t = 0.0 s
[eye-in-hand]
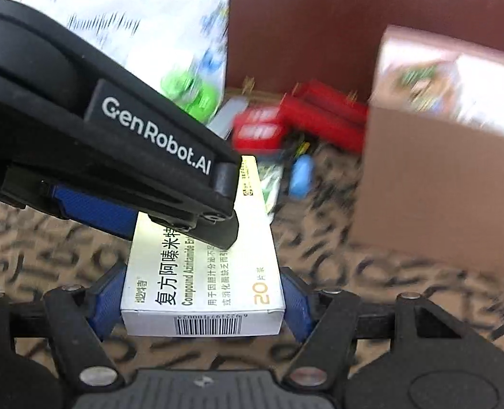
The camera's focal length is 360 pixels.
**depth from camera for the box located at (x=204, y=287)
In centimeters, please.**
12 cm

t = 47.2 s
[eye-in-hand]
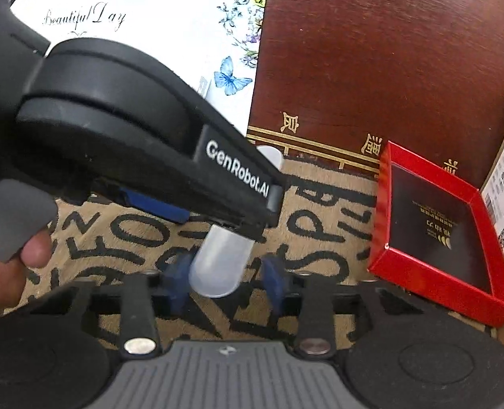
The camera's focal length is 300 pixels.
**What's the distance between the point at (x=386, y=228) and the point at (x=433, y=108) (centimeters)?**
13 cm

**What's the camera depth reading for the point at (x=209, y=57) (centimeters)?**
24 cm

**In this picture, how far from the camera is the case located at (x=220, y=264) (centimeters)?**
14 cm

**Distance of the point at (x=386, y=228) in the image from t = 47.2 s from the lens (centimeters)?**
13 cm

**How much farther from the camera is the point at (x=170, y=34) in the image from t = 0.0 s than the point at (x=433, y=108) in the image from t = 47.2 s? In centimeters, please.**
29 cm

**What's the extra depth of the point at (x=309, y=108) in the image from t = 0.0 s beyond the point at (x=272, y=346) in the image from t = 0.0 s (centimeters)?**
16 cm

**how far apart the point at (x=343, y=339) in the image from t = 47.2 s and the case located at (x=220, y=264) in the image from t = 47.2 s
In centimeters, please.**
7 cm

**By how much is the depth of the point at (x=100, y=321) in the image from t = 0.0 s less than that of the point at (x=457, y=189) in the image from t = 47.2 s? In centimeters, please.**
12 cm

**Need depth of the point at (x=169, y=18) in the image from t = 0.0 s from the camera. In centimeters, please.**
47 cm

